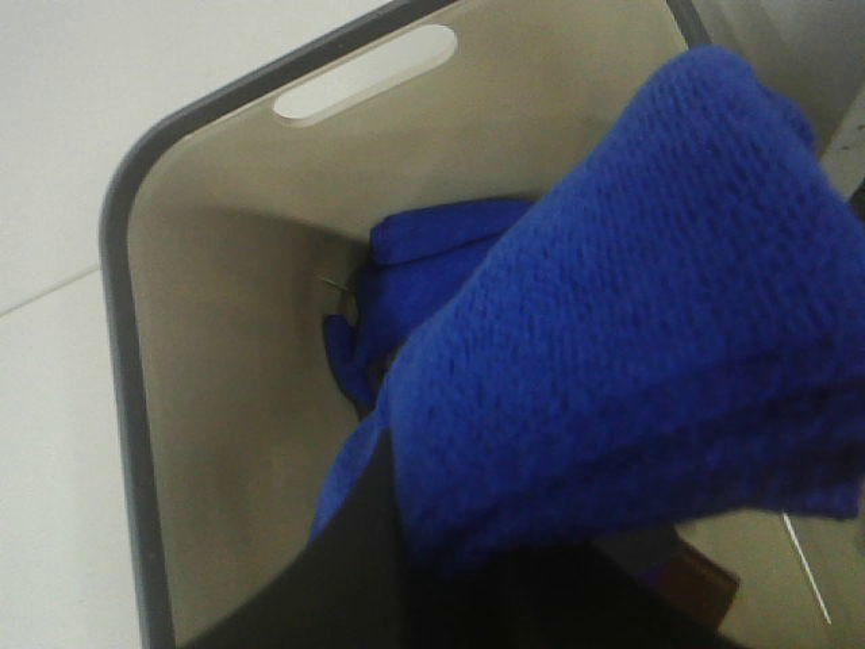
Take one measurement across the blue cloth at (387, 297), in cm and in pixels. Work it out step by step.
Real span ≈ 13.7 cm
Endpoints: (331, 369), (463, 203)
Span in the image = √((463 − 331)² + (369 − 203)²) = 212 px
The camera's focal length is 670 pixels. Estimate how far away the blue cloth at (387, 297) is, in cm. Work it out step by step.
Depth = focal length × real span / span in the image = 670 × 13.7 / 212 = 43.3 cm
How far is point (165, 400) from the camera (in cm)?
29.6
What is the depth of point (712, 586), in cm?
37.3
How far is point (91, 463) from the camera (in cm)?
52.5
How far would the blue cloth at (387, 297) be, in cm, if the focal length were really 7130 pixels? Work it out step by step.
Depth = focal length × real span / span in the image = 7130 × 13.7 / 212 = 460.8 cm
